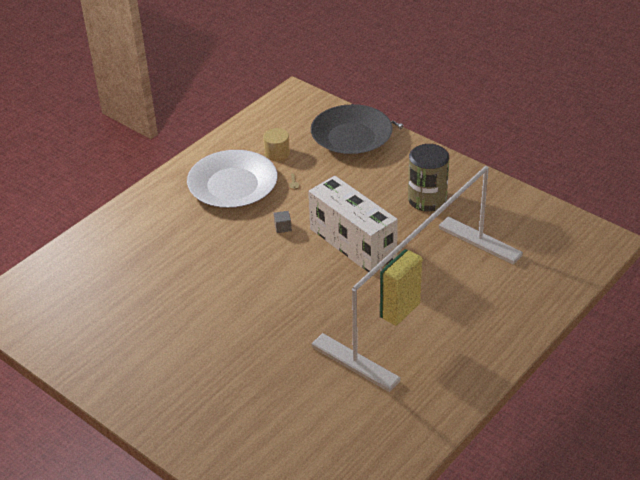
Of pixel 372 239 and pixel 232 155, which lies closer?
pixel 372 239

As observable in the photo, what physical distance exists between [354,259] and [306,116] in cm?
45.3

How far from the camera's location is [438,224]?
2.13 meters

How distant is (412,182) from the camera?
2128 millimetres

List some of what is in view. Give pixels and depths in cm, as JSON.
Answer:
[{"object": "plate", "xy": [351, 128], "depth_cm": 235.1}]

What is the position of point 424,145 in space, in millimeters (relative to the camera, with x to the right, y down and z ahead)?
(193, -174, 2130)

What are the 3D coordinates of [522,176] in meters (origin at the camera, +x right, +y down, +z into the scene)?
(0.602, -0.189, 3.431)

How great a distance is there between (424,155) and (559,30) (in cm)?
209.6

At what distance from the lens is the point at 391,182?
7.303 feet

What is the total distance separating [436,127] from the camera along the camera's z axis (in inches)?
142.62

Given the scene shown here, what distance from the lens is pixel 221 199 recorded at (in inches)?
86.39

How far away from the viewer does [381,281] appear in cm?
182.6

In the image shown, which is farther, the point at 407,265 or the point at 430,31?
the point at 430,31

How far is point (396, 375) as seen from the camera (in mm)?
1848

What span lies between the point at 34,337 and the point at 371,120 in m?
0.82

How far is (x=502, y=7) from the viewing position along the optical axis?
4.14 m

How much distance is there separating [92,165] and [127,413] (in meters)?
1.82

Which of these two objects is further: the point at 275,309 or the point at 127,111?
the point at 127,111
